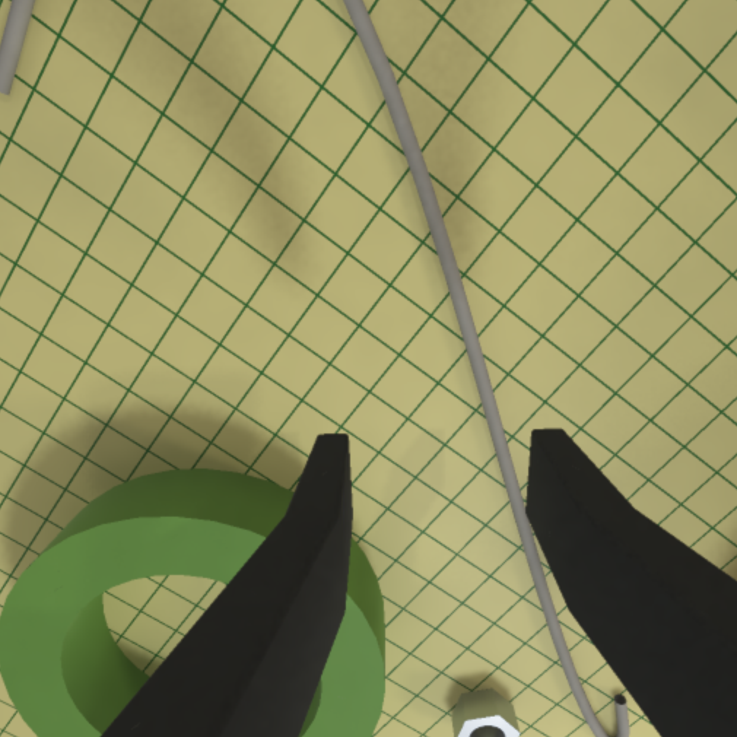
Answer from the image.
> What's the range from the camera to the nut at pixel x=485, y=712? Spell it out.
one hundred seventy-five millimetres
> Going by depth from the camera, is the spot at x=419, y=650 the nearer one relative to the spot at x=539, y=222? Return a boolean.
false
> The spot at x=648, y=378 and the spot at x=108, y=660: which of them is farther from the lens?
the spot at x=108, y=660
